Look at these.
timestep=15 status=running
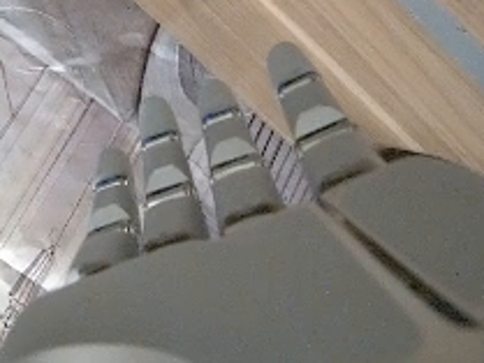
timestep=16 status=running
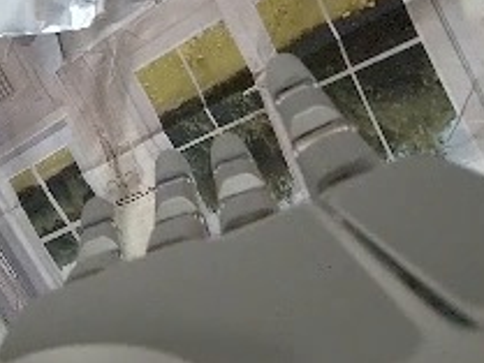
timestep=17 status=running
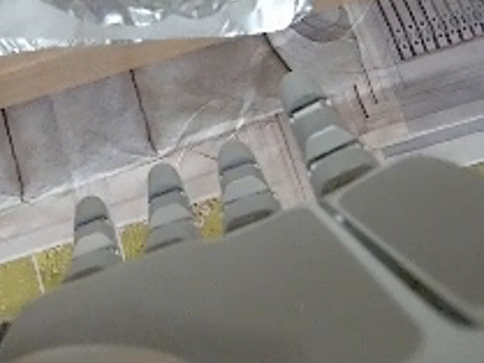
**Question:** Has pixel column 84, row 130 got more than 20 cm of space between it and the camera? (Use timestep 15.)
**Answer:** yes

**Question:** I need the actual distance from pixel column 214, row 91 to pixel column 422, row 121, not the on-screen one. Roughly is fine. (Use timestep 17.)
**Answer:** 23 cm

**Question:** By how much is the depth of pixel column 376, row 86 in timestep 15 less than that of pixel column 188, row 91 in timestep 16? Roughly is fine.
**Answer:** 36 cm

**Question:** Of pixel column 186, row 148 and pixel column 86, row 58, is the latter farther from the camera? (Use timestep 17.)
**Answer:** no

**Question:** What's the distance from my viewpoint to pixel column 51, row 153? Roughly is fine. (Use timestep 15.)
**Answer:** 43 cm

